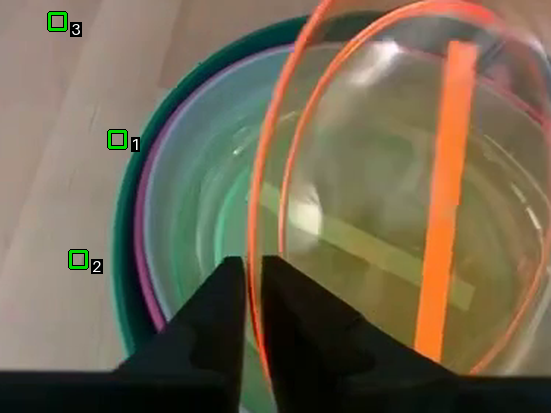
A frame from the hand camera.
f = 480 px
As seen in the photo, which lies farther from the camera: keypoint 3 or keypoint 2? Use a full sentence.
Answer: For keypoint 3 versus keypoint 2, the deeper object is keypoint 3.
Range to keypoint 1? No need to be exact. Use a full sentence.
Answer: From where the picture was taken, keypoint 1 is about 24 centimeters away.
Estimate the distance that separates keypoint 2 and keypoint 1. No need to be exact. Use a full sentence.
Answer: distance from keypoint 2 to keypoint 1 is roughly 7 centimeters
